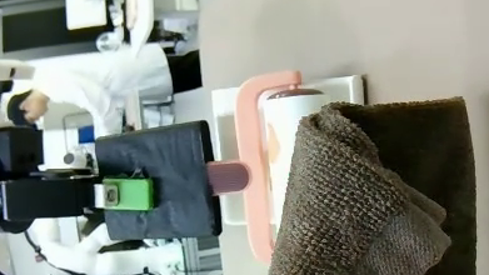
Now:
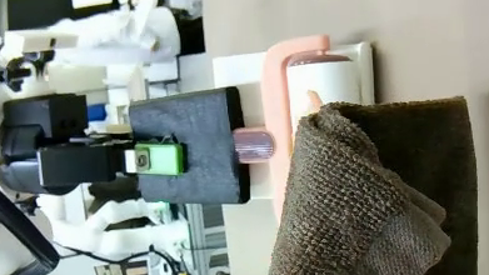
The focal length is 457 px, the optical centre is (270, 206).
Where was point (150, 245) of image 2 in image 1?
[144, 267]
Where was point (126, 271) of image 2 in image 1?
out of view
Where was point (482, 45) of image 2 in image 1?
[467, 72]
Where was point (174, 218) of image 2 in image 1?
[168, 240]
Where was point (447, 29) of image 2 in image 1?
[434, 57]
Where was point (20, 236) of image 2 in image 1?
moved
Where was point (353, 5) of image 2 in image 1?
[345, 33]
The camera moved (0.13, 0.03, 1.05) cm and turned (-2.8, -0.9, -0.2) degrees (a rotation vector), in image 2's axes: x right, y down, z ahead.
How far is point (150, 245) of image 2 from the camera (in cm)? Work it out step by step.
Same point in image 1: (144, 267)
Lens distortion: small
Corrected for the turn = (144, 267) rotated by (2.8, 0.9, 0.2) degrees = (152, 244)
Disparity in x = 152 - 150 = 2 px, too small to triangulate
Estimated depth ~ 207.7 cm
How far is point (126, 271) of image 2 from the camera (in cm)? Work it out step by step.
Same point in image 1: out of view, so can't triangulate
Estimated depth ~ 295.6 cm
